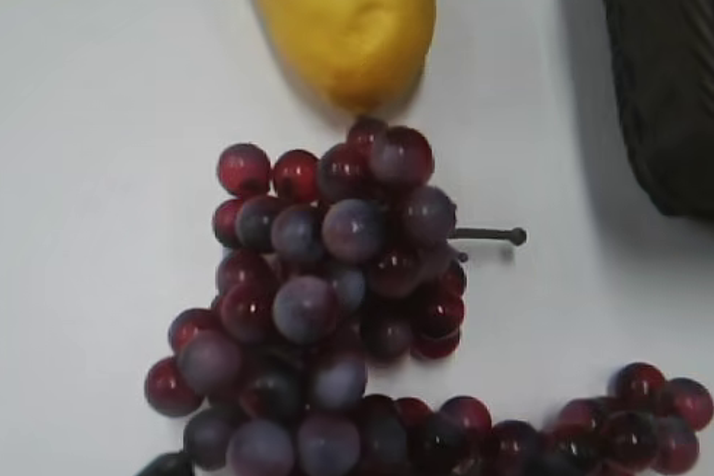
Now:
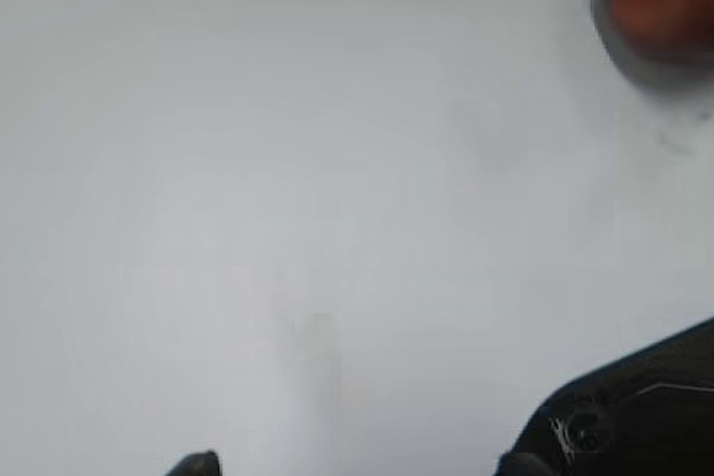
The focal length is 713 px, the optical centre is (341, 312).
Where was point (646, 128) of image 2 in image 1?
out of view
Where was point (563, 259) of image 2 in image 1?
out of view
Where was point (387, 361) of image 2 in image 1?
out of view
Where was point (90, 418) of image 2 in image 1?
out of view
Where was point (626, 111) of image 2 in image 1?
out of view
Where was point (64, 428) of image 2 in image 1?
out of view
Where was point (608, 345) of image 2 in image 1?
out of view
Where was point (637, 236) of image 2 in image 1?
out of view
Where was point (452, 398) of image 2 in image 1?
out of view
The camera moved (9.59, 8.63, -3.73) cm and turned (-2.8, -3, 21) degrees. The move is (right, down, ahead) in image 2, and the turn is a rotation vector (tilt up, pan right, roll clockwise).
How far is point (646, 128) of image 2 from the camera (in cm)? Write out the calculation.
Match in image 1: out of view, so can't triangulate
Estimated depth ≈ 27.6 cm
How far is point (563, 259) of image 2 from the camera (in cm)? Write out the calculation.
Match in image 1: out of view, so can't triangulate
Estimated depth ≈ 26.8 cm
